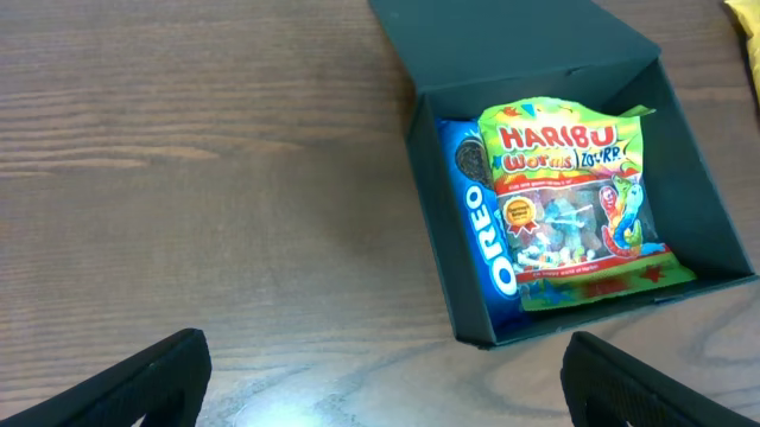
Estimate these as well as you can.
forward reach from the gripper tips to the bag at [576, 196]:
22 cm
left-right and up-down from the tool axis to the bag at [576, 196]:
Right 16 cm / down 5 cm
